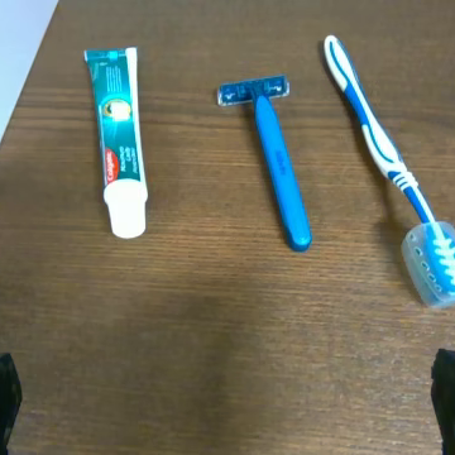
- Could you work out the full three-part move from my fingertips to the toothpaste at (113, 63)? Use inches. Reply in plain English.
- 3 in left, 2 in up and 8 in forward to reach the toothpaste at (113, 63).
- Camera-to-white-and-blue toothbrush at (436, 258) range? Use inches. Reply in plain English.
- Around 7 in.
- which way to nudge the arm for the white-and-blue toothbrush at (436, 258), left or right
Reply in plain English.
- Right.
